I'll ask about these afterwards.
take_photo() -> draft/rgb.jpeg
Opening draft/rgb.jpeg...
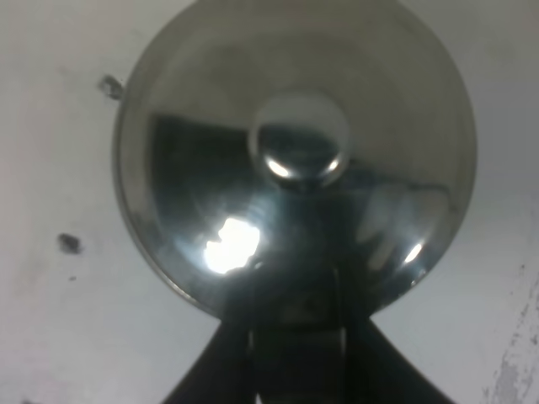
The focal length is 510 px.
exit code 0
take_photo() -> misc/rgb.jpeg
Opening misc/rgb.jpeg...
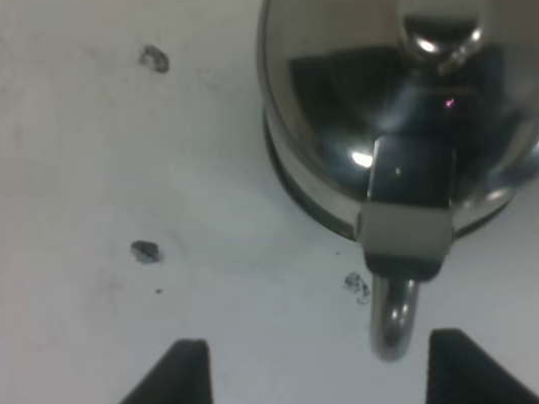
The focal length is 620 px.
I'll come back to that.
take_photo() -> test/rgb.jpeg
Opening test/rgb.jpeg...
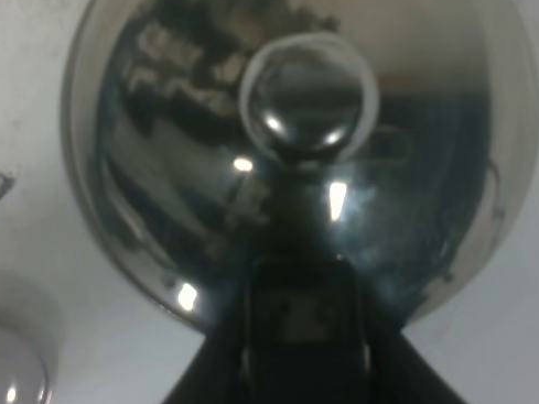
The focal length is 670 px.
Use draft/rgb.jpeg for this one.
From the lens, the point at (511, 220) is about 22.0 cm away.
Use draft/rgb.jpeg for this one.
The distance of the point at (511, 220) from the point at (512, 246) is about 1.1 cm.
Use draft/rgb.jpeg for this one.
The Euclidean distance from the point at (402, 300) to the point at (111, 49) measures 16.8 cm.
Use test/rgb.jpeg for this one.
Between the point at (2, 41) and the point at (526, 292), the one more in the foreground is the point at (2, 41).
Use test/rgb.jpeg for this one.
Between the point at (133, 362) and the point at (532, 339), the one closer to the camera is the point at (133, 362).
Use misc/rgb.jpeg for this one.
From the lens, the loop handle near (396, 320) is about 14.5 cm away.
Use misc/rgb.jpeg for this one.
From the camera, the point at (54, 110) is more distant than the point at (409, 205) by 11.2 cm.
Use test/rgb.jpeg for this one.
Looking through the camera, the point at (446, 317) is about 36.9 cm away.
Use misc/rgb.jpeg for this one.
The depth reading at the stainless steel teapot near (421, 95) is 12.2 cm.
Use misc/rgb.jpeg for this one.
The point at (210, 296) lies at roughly 22.4 cm from the camera.
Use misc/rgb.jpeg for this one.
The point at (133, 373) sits 22.6 cm from the camera.
